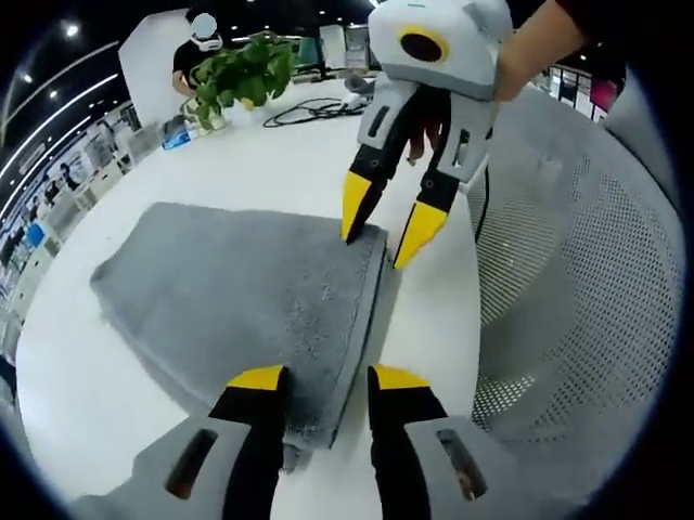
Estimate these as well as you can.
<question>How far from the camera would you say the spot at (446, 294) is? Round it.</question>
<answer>About 6 in.</answer>
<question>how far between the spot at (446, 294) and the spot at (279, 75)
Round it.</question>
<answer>About 25 in.</answer>
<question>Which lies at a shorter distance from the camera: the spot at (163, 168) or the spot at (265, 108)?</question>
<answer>The spot at (163, 168).</answer>
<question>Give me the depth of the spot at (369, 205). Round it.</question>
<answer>About 6 in.</answer>
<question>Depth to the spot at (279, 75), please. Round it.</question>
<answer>About 18 in.</answer>
